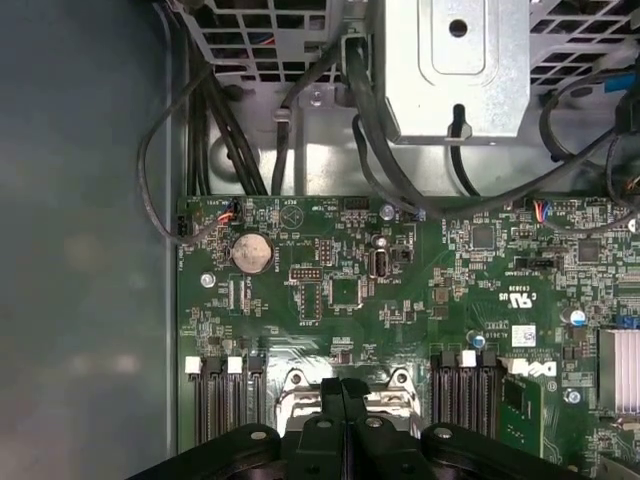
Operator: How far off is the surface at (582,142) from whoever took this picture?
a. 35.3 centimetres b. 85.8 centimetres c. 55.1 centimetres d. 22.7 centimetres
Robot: d
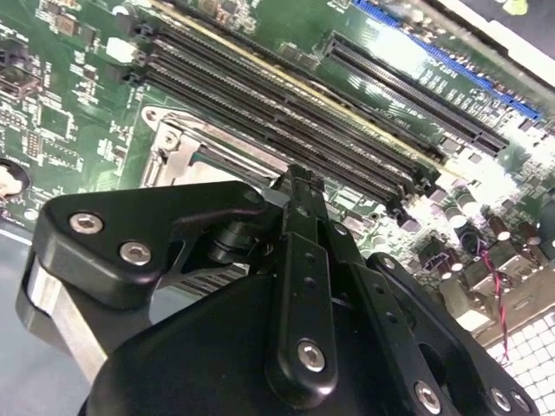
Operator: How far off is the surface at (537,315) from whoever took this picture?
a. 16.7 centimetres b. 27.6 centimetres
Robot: a
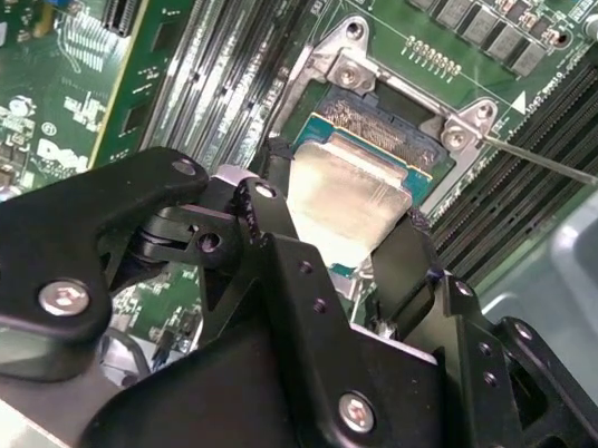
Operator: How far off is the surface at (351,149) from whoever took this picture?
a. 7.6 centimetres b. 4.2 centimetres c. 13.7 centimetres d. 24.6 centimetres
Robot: c
